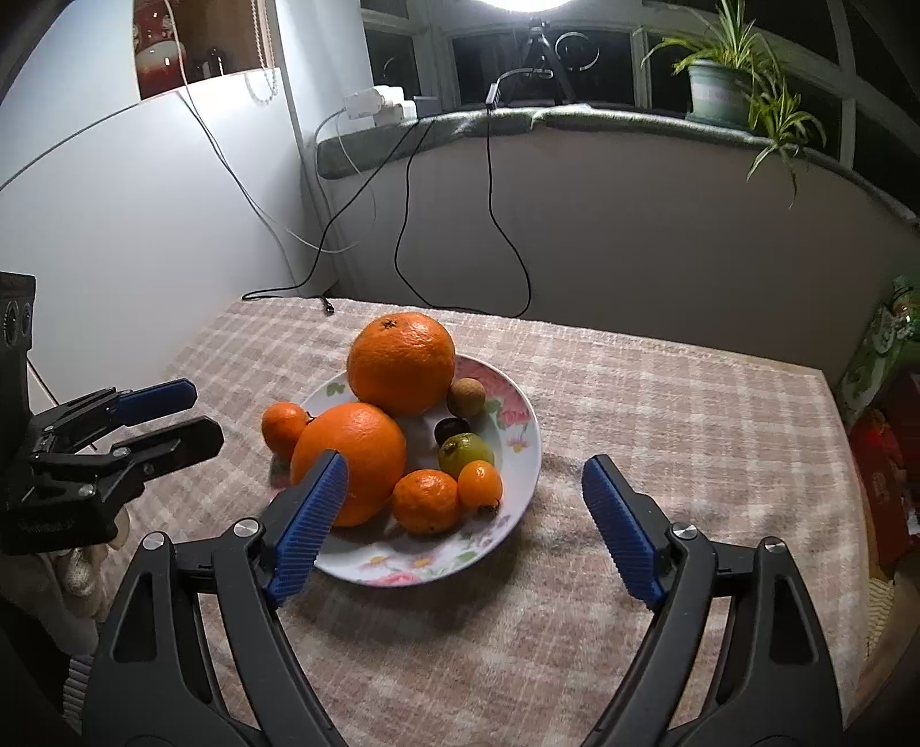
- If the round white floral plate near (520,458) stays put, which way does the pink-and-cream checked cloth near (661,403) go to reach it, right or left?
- Left.
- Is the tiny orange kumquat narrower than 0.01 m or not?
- Nope.
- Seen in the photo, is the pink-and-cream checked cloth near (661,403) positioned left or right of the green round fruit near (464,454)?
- Right.
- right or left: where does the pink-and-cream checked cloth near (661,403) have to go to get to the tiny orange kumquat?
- Left.
